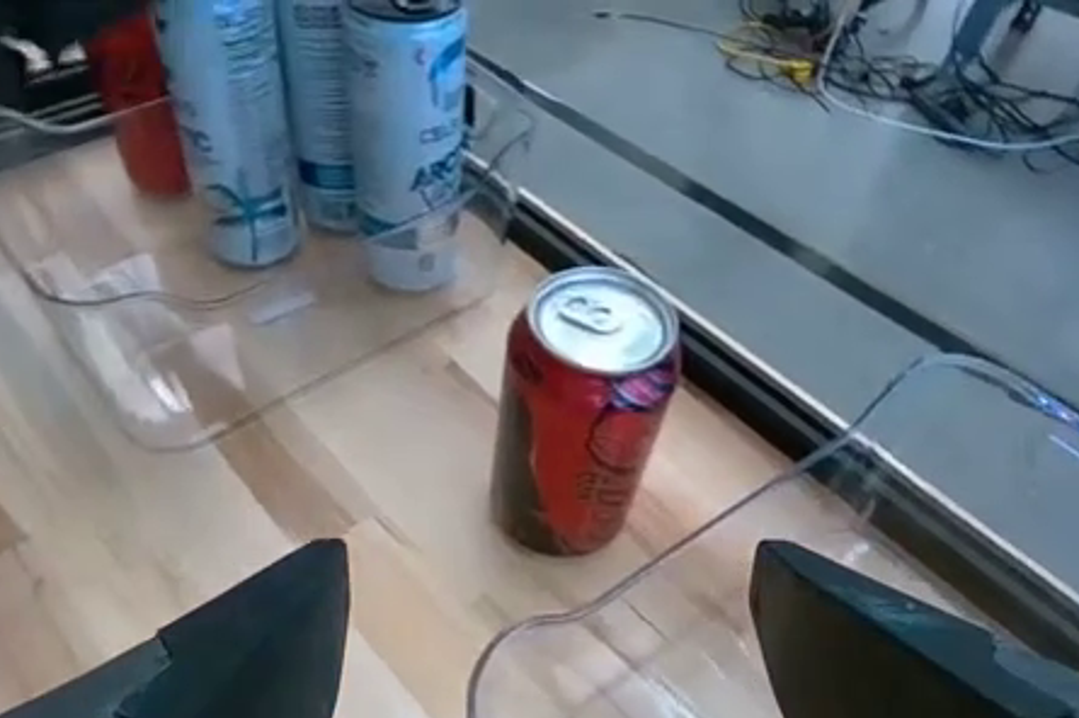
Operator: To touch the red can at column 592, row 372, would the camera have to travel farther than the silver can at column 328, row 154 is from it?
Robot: no
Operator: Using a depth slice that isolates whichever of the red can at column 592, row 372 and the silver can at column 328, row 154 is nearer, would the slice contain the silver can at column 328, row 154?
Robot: no
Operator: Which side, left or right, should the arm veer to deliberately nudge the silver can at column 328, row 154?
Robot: left
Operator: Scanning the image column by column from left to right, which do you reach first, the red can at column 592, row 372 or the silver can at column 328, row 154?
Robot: the silver can
